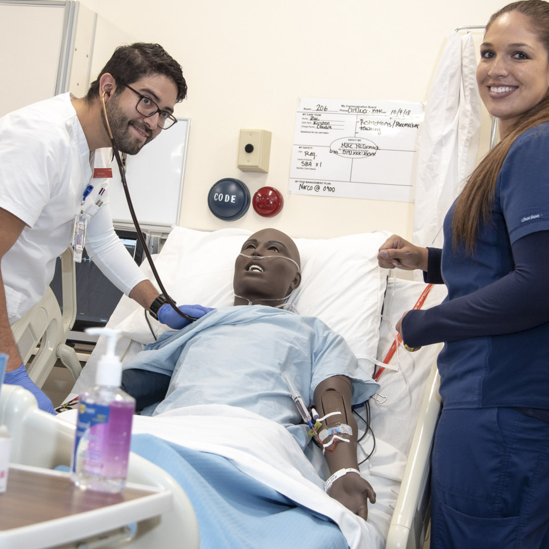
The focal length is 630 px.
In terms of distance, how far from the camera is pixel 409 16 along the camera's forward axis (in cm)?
250

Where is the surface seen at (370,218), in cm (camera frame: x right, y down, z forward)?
(38, -22, 251)

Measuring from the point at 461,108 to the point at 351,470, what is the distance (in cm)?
139

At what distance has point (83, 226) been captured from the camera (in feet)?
5.82

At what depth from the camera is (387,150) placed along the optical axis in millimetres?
2504

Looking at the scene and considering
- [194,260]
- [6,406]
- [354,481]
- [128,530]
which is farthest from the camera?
[194,260]

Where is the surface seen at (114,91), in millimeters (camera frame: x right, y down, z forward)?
(-452, -517, 1769)

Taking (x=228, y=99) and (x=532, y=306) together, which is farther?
(x=228, y=99)

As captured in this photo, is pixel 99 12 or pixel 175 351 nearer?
pixel 175 351

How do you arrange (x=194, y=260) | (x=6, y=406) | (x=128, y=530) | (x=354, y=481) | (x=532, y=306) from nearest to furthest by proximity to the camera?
1. (x=128, y=530)
2. (x=6, y=406)
3. (x=532, y=306)
4. (x=354, y=481)
5. (x=194, y=260)

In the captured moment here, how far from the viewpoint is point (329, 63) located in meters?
2.57

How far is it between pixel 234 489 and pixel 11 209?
844 mm

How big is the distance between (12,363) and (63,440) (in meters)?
0.78

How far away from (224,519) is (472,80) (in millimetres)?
1847

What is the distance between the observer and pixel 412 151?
2.49 meters

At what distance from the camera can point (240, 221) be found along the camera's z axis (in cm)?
262

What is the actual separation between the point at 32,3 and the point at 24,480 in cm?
245

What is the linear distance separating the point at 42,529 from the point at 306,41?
2.41 meters

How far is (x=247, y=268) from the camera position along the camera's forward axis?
7.06ft

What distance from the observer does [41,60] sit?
8.42 ft

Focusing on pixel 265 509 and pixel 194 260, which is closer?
pixel 265 509

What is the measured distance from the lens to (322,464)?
5.69 feet

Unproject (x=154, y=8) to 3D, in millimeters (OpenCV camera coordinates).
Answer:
(-526, -1163, 2740)
